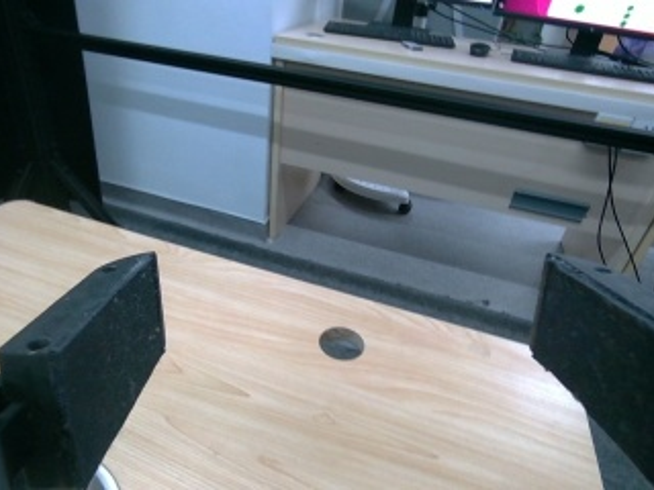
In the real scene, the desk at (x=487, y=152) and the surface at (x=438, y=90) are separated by 0.24 meters, point to point.
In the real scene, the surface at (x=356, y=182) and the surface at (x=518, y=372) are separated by 1.54 meters, point to point.
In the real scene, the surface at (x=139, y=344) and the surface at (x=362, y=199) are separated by 2.03 meters, point to point.
